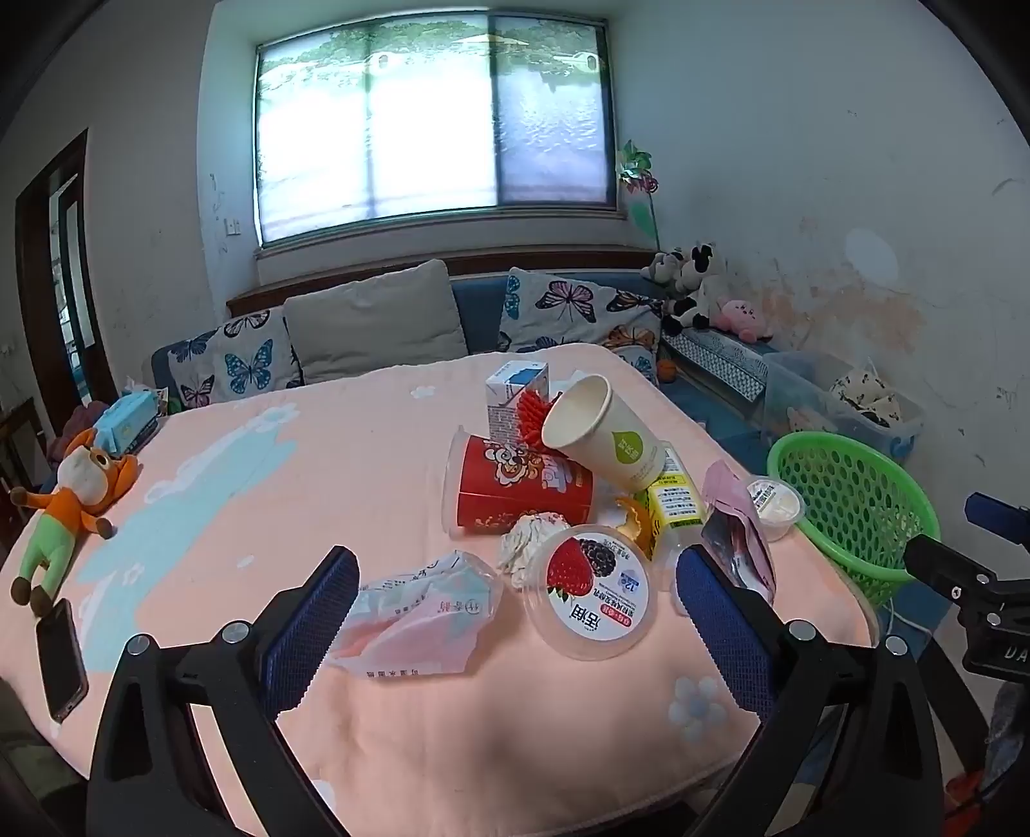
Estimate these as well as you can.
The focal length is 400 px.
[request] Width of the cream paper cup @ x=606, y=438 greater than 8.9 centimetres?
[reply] nope
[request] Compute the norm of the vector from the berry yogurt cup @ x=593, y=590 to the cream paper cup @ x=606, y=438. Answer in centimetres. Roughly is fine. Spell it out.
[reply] ten centimetres
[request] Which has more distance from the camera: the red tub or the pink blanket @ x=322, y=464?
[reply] the pink blanket
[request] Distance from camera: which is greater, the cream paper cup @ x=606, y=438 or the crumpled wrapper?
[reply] the cream paper cup
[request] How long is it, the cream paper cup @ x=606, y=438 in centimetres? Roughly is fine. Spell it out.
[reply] ten centimetres
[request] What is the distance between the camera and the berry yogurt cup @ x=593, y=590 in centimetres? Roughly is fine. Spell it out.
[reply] twenty-three centimetres
